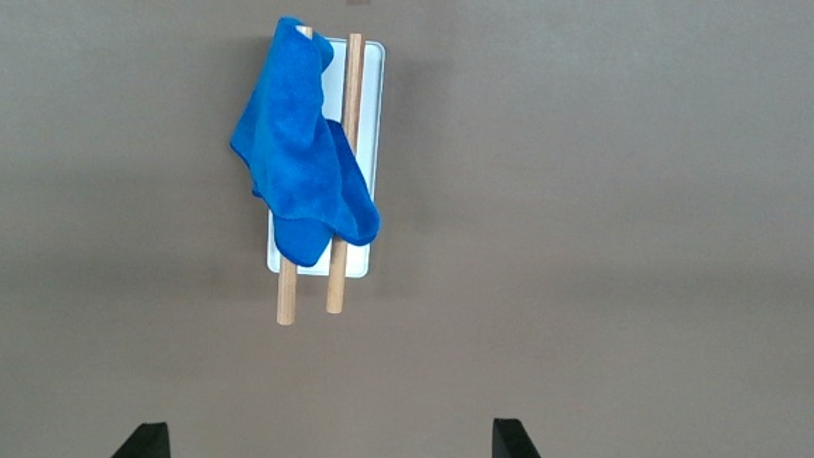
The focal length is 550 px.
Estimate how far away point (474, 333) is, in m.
0.62
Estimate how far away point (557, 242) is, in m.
0.59
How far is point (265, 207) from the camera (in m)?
0.57
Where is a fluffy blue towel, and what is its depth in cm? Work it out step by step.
Pixel: (297, 155)
Endpoints: (269, 52), (324, 250)
Size in pixels = √((324 - 269)² + (250 - 52)²) = 205 px
True size ≈ 16.1 cm
Distance from the camera = focal length × true size / size in pixels = 550 × 16.1 / 205 = 43.2 cm
